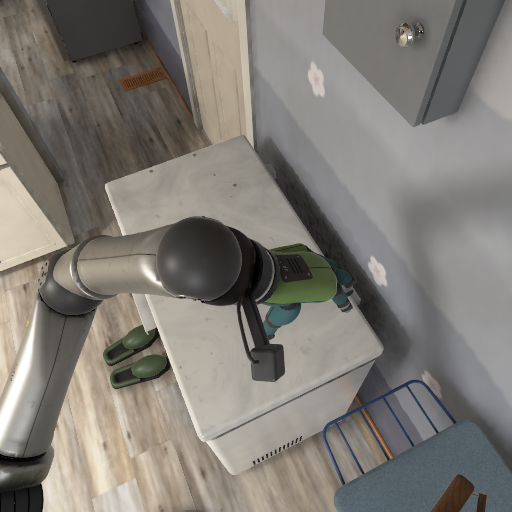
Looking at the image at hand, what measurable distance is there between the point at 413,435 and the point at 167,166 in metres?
1.230

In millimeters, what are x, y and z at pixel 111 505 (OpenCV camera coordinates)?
(-563, 972, 1741)

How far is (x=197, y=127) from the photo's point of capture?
2.847 metres

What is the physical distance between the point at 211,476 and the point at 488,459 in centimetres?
114.1

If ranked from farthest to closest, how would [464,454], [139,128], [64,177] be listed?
1. [139,128]
2. [64,177]
3. [464,454]

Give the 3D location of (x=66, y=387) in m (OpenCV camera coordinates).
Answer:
(-0.273, 0.190, 0.644)

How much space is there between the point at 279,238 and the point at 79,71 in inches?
103.72

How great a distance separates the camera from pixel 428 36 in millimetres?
617

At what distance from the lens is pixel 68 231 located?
235.7 centimetres

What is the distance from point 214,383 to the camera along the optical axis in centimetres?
112.3

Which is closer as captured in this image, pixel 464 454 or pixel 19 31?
pixel 464 454

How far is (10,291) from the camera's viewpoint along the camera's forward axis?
2.271m

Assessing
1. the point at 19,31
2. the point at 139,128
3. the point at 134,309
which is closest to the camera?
the point at 134,309

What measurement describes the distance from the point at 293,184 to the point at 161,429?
3.792ft

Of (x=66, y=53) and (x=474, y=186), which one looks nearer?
(x=474, y=186)

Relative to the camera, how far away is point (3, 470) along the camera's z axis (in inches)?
23.48

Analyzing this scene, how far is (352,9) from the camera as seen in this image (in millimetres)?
753

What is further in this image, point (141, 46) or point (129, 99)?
point (141, 46)

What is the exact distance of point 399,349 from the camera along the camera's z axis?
133.2cm

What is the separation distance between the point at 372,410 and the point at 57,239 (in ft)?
5.440

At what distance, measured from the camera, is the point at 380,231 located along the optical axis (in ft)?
3.796

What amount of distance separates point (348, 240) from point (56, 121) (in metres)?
2.396

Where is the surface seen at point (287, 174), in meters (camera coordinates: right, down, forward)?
(0.117, -0.302, 1.654)
